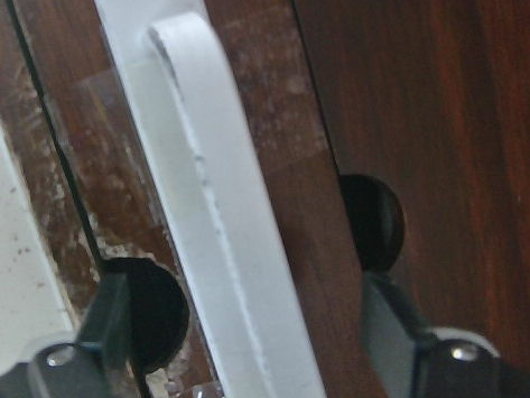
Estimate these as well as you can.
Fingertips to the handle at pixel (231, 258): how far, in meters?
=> About 0.037 meters.
